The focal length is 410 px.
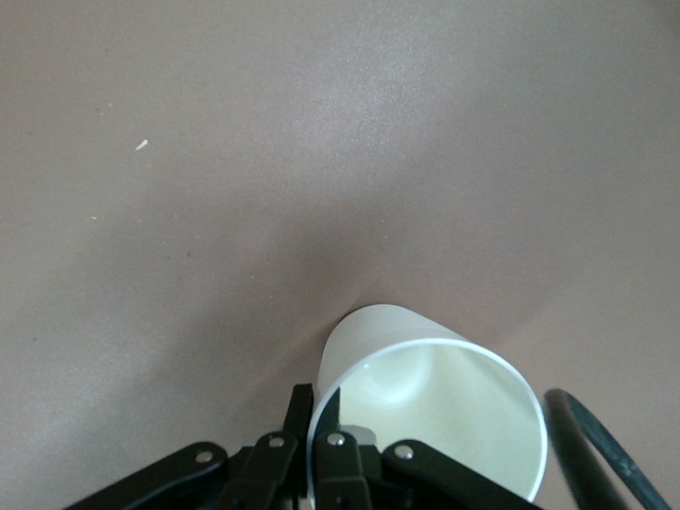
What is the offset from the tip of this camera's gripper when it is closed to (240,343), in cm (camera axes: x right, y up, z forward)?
(-3.8, 1.8, 3.3)

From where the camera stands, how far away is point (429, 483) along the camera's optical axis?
97mm

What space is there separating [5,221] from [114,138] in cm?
6.1

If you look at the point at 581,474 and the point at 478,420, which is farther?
the point at 478,420

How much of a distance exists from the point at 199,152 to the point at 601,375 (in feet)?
0.757

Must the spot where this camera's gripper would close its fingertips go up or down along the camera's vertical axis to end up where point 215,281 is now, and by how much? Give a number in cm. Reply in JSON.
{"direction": "up", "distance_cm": 4.8}

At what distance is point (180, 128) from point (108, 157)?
0.034 meters

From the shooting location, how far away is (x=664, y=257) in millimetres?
206

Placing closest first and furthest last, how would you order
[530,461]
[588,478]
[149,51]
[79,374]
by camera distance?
[588,478], [530,461], [149,51], [79,374]

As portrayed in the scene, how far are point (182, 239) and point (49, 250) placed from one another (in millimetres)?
59

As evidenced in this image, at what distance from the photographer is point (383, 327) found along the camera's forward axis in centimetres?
16.8

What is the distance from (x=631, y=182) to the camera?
19.7 cm

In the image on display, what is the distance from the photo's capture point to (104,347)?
0.631 feet

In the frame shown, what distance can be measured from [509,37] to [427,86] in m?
0.042

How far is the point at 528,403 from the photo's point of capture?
0.473 ft

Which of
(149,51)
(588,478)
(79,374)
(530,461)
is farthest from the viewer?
(79,374)

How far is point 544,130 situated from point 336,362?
142 millimetres

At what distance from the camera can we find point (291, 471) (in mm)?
109

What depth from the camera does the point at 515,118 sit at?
0.615 feet

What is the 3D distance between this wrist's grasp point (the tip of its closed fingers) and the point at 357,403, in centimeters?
5.0

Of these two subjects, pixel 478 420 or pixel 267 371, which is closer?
pixel 478 420

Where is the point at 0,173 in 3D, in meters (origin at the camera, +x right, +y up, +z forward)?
(-0.147, 0.036, 0.175)

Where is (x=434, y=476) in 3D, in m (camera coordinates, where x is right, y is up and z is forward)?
(0.022, -0.053, 0.099)

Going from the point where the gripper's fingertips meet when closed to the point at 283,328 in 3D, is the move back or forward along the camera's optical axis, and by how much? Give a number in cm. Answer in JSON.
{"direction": "forward", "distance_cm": 3.3}

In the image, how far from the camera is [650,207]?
0.658ft

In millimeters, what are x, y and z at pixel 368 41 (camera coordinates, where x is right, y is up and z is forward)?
(11, 93, 176)
